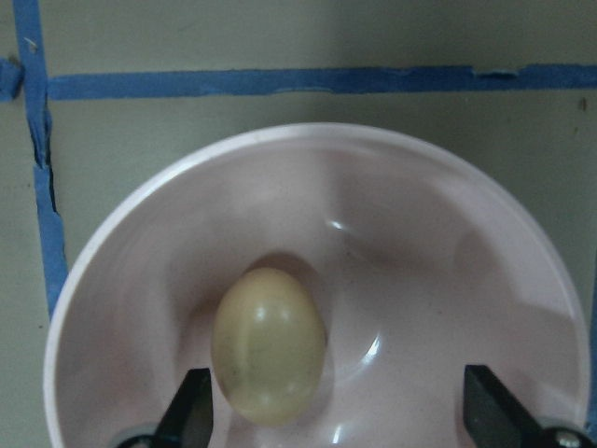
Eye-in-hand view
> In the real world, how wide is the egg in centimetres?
about 4.1 cm
